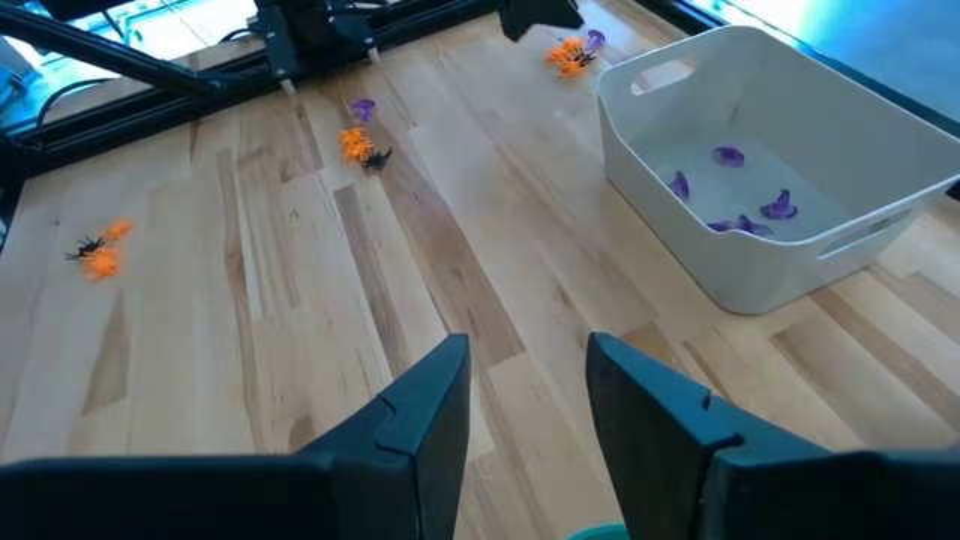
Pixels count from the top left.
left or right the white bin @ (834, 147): Right
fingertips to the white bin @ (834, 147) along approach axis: 9.8 in
